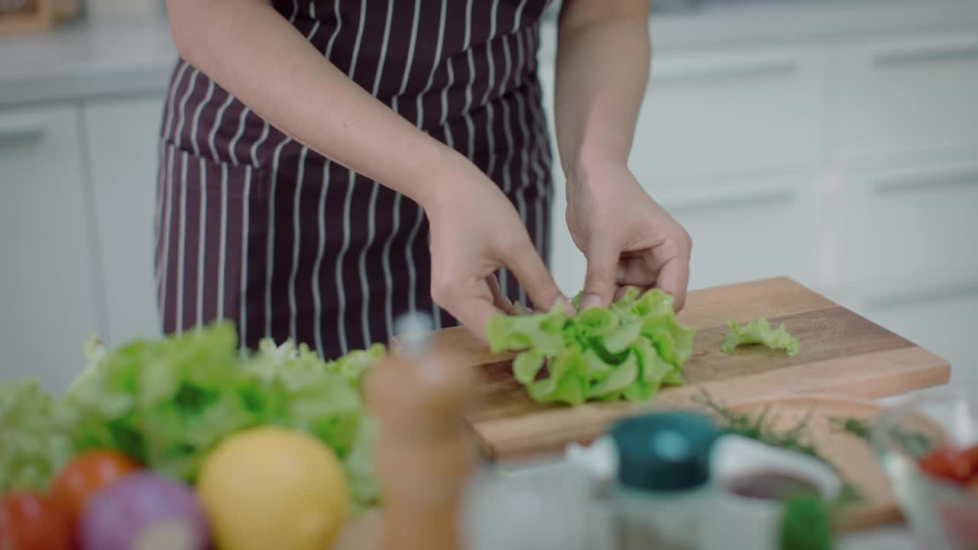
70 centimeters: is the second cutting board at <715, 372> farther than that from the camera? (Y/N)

Y

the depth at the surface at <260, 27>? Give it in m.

roughly 1.333 meters

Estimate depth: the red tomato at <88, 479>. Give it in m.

roughly 0.946 meters

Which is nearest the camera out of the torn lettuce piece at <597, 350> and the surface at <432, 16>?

the torn lettuce piece at <597, 350>

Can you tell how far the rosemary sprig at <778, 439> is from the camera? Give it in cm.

roughly 112.2 centimeters

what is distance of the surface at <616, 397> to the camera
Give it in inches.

roughly 49.6 inches

